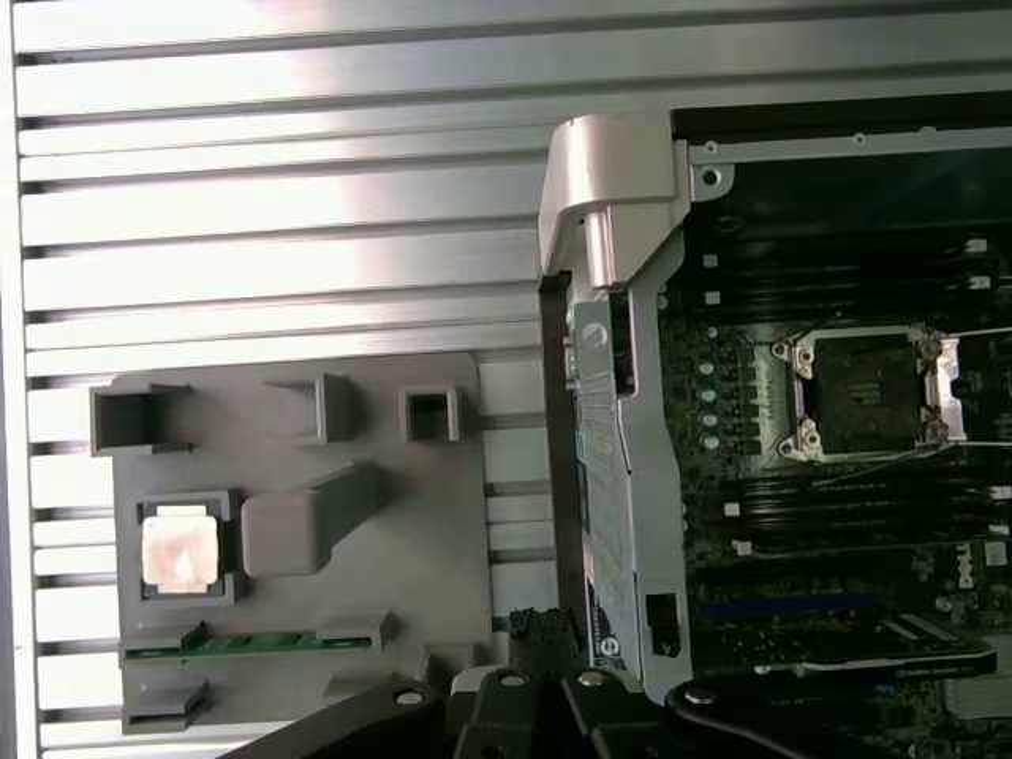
Question: open gripper how much for the open black cpu socket @ [868, 397] (metres)?
Answer: 0.06 metres

Question: How far off is the green memory stick @ [261, 642] from whoever took this picture (metres)?
Answer: 0.35 metres

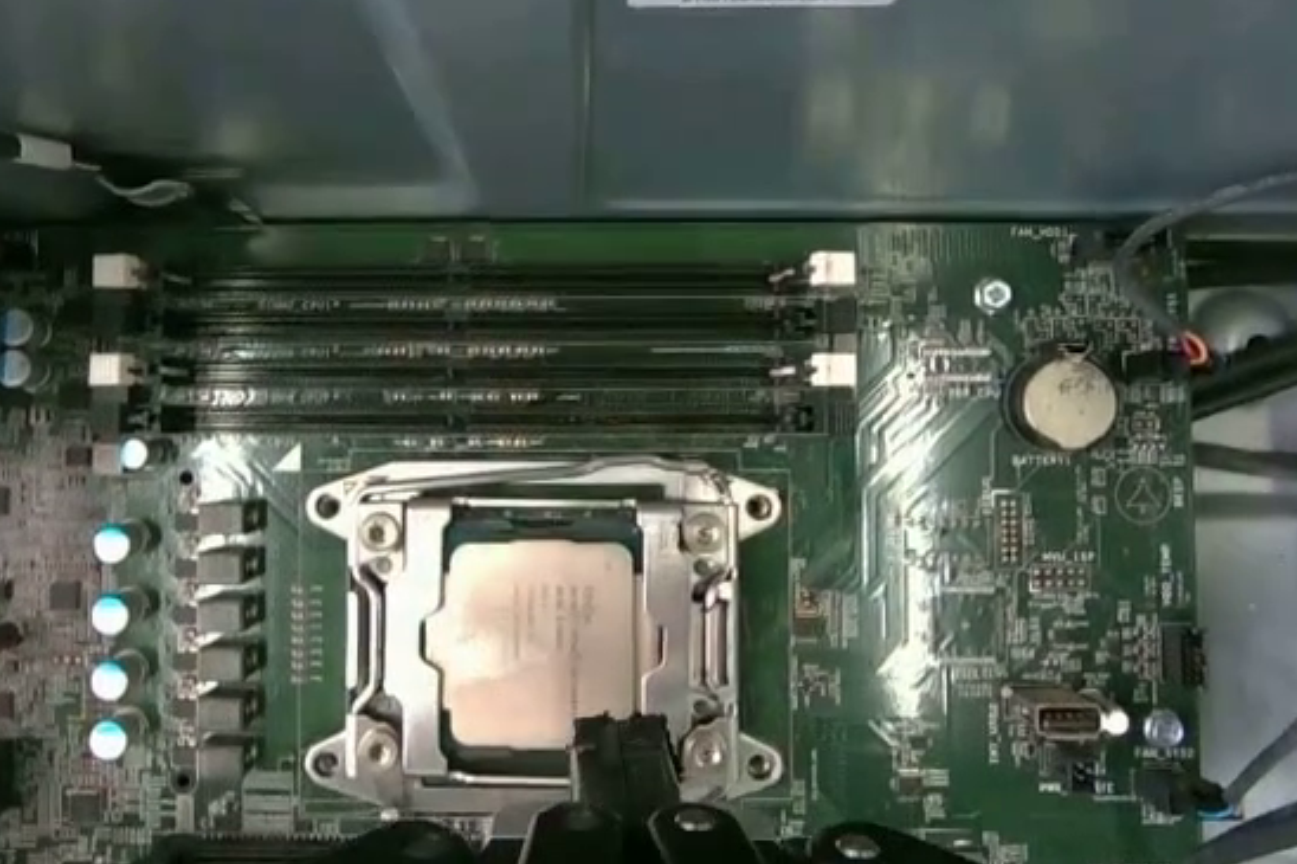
Question: open gripper how much for the coin battery @ [1061, 403] (metres)?
Answer: 0.02 metres

Question: How far off is the green motherboard @ [945, 592] from whoever took this picture (metres)?
Answer: 0.20 metres

